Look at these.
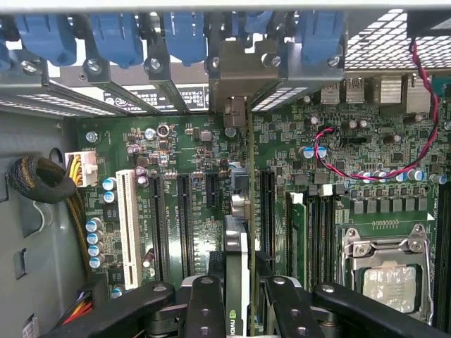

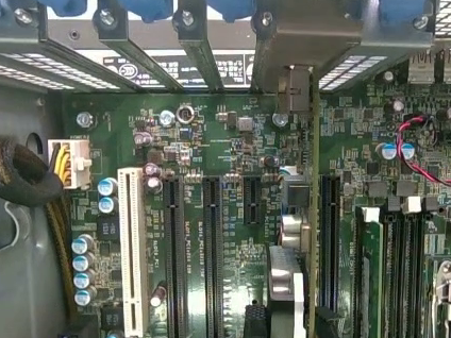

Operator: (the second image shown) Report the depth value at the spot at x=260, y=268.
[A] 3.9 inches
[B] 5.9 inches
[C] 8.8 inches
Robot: [C]
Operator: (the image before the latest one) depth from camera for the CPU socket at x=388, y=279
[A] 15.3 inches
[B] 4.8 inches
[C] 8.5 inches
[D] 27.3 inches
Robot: [C]
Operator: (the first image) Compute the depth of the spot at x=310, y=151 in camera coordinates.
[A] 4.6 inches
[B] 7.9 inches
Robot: [B]
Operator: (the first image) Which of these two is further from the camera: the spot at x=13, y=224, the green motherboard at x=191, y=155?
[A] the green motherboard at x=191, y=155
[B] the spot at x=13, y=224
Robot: [A]
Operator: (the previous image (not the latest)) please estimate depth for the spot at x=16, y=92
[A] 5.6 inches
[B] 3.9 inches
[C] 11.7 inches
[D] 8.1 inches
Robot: [B]
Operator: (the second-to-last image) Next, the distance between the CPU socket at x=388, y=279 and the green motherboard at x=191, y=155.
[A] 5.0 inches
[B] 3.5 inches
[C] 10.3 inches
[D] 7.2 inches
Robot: [D]
